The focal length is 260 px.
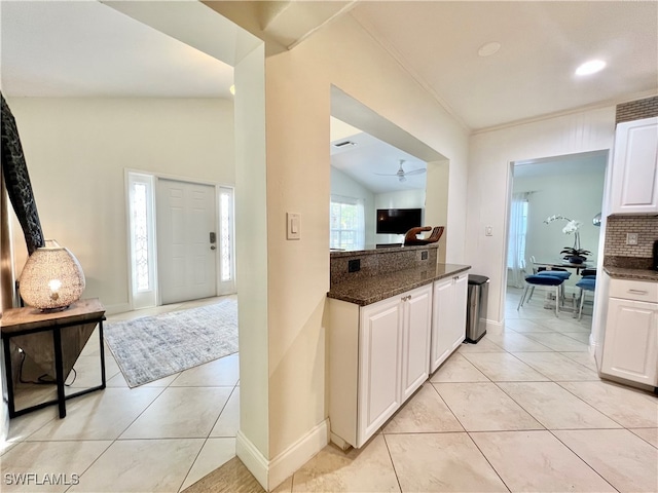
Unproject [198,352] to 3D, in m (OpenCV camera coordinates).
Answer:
(-1.25, 1.03, 2.54)

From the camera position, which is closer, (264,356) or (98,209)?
(264,356)

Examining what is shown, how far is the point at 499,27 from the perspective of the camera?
63.1 inches

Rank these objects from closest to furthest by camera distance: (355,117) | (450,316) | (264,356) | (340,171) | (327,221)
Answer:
(264,356) < (327,221) < (355,117) < (450,316) < (340,171)

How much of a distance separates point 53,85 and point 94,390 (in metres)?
3.36

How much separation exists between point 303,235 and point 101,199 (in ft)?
12.1

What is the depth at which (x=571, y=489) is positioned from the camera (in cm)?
121

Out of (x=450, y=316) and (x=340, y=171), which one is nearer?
(x=450, y=316)

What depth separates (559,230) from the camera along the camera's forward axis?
17.3 ft

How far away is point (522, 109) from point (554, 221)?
378 centimetres

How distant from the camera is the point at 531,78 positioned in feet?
7.09

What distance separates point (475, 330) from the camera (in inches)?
110

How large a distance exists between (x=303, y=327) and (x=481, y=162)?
315 cm

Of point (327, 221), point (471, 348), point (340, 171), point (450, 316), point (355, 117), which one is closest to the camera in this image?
point (327, 221)

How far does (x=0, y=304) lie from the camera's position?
5.38ft

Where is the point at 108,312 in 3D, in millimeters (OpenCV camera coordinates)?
(-3013, 906, 3598)

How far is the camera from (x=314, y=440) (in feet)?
4.57

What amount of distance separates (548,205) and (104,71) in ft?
24.6

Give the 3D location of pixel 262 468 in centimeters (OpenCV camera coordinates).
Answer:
(-31, 104, 122)

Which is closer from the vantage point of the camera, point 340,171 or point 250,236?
point 250,236

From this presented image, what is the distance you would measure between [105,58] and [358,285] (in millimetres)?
3420

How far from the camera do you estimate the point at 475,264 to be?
10.9ft

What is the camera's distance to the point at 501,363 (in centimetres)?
240
